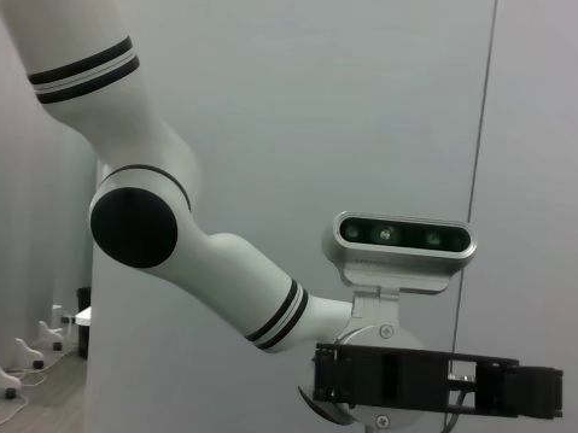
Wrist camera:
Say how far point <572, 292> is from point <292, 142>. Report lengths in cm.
34.3
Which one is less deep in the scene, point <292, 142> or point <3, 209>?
point <292, 142>
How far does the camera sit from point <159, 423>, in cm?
82.9
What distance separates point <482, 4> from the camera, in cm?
77.6
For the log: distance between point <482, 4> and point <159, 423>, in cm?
57.8
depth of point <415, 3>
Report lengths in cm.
78.0
